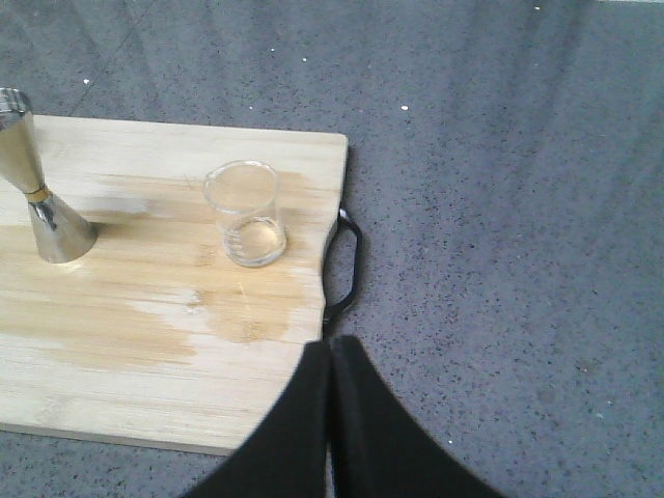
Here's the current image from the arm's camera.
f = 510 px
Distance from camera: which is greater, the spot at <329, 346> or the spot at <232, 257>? The spot at <232, 257> is the more distant one.
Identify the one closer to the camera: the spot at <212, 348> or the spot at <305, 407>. Pretty sure it's the spot at <305, 407>.
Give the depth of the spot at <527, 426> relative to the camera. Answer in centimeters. I'd say 29.9 cm.
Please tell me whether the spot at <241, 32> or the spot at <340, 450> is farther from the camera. That would be the spot at <241, 32>.
